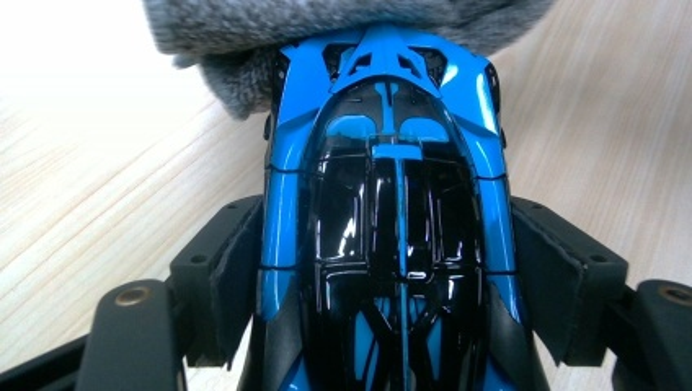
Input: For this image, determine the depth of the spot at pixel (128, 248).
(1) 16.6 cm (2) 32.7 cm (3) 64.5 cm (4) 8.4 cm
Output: (1) 16.6 cm
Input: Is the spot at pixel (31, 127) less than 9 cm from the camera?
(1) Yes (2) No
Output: (2) No
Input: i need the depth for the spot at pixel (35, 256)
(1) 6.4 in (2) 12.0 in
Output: (1) 6.4 in
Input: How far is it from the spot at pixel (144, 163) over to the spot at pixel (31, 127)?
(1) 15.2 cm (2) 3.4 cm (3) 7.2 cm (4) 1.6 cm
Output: (3) 7.2 cm
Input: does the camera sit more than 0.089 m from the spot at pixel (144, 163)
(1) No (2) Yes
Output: (2) Yes
